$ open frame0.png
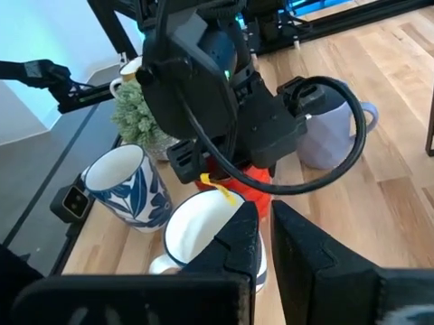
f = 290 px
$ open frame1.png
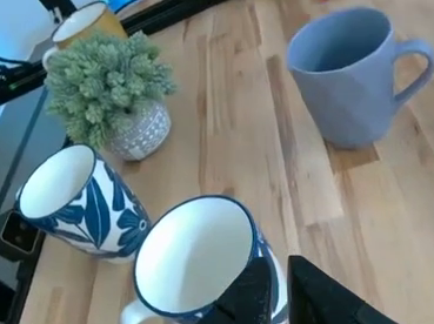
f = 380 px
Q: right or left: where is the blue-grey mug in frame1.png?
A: right
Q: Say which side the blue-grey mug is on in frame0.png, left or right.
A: left
